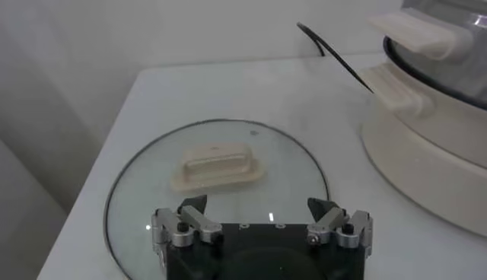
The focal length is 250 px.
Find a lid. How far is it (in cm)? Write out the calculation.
Location: (266, 199)
Opposite edges: (104, 227), (308, 152)
Size in the image = √((308 - 104)² + (227 - 152)²) = 217 px
Physical size ≈ 28.1 cm
Depth = focal length × physical size / size in the image = 250 × 28.1 / 217 = 32.4 cm
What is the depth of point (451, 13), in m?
0.205
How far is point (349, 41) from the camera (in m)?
0.608
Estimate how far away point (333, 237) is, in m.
0.156
